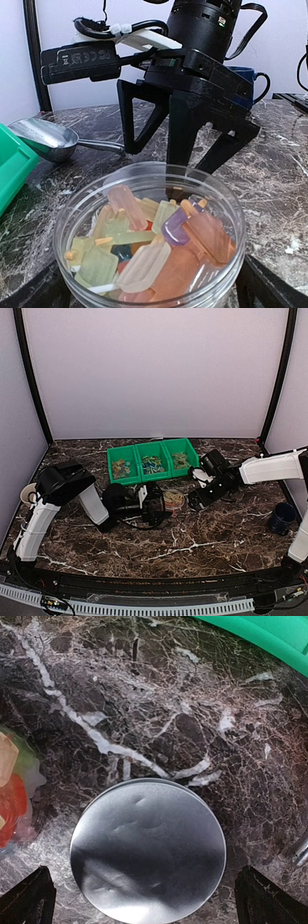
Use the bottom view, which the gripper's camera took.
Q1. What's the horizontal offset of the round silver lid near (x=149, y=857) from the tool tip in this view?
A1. right 0.2 cm

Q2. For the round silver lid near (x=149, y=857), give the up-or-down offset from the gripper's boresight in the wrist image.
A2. up 0.3 cm

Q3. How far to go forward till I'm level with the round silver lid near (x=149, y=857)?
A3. 1.3 cm

